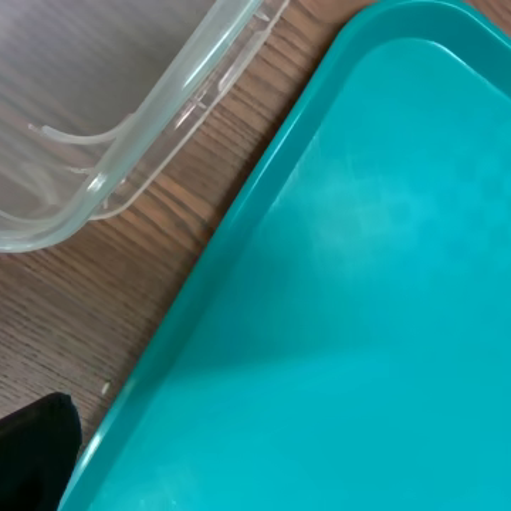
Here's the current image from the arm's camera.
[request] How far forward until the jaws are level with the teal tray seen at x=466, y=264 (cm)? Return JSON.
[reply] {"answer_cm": 14.1}
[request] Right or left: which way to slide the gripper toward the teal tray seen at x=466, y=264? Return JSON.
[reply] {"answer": "right"}
